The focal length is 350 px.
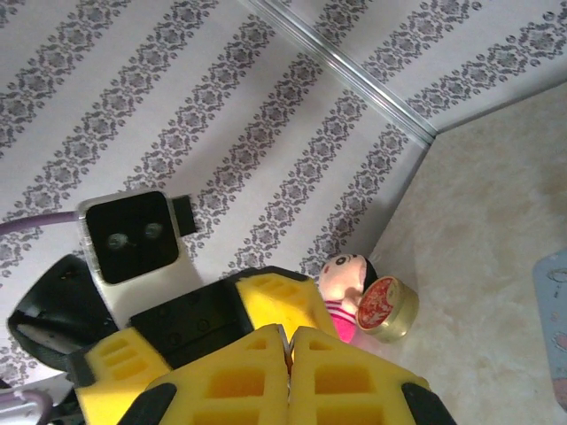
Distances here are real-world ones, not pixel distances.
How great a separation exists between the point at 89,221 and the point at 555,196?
1.613 feet

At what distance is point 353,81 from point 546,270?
2.076ft

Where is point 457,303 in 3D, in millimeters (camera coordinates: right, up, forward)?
(228, -114, 453)

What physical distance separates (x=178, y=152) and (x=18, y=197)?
30.8cm

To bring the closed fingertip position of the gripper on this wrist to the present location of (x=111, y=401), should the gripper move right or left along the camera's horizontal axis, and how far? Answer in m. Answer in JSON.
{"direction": "left", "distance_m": 0.055}

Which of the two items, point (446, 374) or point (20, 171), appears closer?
point (446, 374)

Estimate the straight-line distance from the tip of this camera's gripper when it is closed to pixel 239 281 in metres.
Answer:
0.090

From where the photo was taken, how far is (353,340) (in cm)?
59.8

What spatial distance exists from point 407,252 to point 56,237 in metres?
0.667

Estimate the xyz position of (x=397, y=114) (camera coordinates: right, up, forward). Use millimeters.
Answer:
(270, 242, 826)

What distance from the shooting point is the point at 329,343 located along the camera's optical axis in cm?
8.0

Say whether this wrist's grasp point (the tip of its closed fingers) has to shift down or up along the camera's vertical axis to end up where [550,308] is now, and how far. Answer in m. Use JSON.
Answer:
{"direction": "down", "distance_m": 0.036}

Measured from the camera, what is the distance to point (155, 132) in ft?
2.345

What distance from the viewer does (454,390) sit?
38.1 cm

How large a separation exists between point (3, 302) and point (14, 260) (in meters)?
0.079

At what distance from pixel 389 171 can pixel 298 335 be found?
809 mm

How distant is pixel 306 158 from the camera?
0.794 meters

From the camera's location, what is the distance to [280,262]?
30.47 inches

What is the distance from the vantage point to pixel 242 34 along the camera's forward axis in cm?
76.1

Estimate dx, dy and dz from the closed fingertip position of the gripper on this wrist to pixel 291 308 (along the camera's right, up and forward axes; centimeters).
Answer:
(0.3, -0.1, 4.3)

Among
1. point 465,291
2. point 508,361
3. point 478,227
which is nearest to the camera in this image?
point 508,361

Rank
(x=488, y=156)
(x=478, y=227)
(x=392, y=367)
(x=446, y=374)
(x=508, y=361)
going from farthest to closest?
(x=488, y=156), (x=478, y=227), (x=446, y=374), (x=508, y=361), (x=392, y=367)

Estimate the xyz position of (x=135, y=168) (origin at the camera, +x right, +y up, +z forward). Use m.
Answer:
(-0.301, 0.097, 0.704)

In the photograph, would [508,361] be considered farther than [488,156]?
No

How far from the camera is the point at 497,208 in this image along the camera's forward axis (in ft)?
1.617

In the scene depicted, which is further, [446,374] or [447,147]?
[447,147]

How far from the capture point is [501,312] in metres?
0.388
